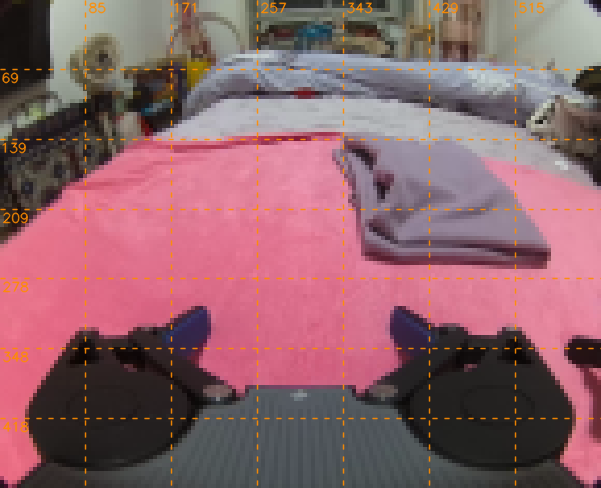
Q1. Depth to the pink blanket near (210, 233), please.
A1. approx. 22.7 cm

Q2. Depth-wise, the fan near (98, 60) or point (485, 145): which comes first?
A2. point (485, 145)

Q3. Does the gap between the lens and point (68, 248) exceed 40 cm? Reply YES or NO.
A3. NO

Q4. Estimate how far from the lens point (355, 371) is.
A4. approx. 12.6 cm

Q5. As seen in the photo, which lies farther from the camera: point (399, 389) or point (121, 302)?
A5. point (121, 302)

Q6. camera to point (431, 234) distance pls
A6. approx. 20.2 cm

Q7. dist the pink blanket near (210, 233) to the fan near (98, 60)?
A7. approx. 131.1 cm

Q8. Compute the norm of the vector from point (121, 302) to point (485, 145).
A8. approx. 70.9 cm

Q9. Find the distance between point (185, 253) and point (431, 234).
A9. approx. 19.1 cm

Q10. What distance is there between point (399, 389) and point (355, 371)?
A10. approx. 6.9 cm

